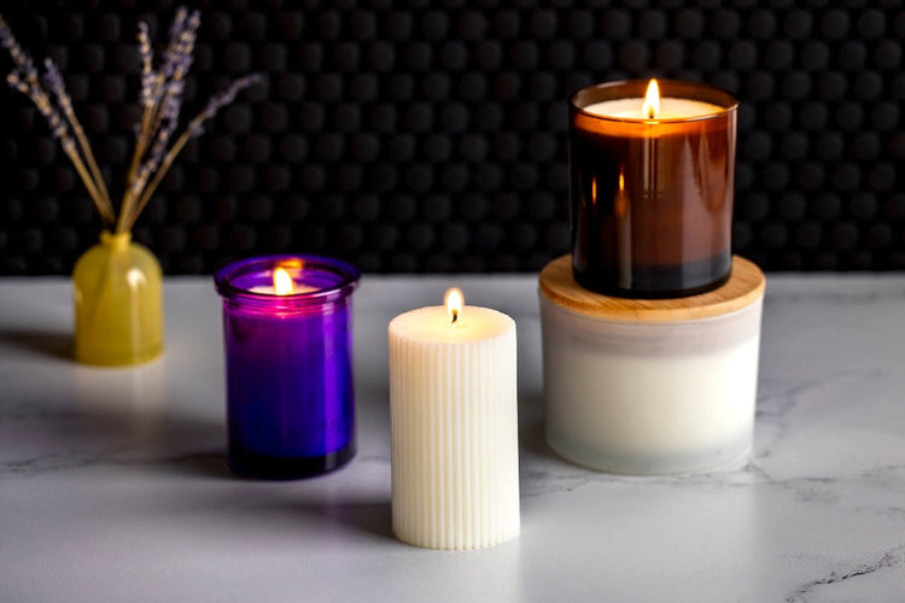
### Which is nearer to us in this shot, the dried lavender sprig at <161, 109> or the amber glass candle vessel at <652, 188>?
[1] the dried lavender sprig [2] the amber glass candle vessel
2

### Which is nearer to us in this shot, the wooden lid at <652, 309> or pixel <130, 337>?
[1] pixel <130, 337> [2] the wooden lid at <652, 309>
2

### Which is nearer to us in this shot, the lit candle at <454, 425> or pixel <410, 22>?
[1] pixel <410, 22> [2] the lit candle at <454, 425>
2

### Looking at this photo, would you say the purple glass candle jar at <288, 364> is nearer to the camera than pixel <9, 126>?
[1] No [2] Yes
2

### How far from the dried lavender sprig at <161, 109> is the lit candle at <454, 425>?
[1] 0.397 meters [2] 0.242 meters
1

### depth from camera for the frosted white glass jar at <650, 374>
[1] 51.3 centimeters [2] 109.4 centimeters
2

